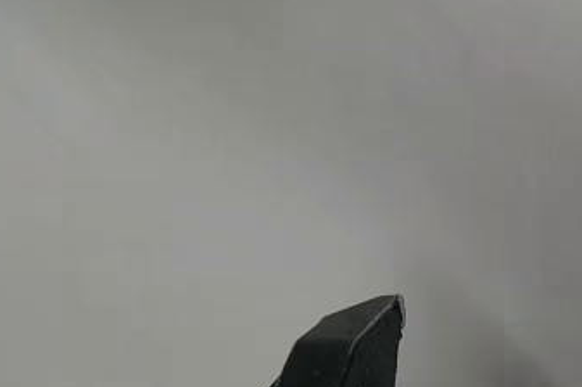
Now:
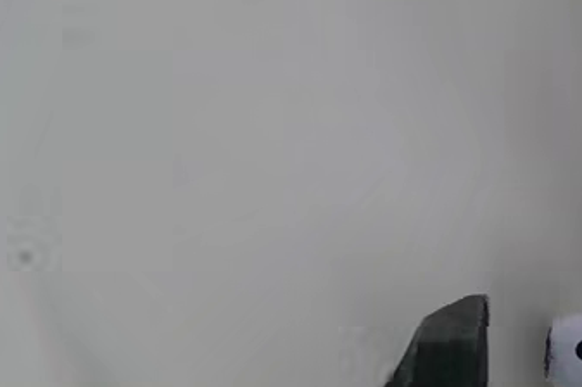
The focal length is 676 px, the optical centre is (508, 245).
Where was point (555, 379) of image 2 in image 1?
moved
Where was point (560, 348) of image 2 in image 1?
moved
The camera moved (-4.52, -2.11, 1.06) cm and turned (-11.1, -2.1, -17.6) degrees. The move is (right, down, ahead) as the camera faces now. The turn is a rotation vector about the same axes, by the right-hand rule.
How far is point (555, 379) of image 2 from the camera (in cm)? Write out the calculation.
Same point in image 1: it moved, so can't triangulate
Depth ≈ 10.5 cm
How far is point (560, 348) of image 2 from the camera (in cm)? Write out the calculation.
Same point in image 1: it moved, so can't triangulate
Depth ≈ 10.3 cm
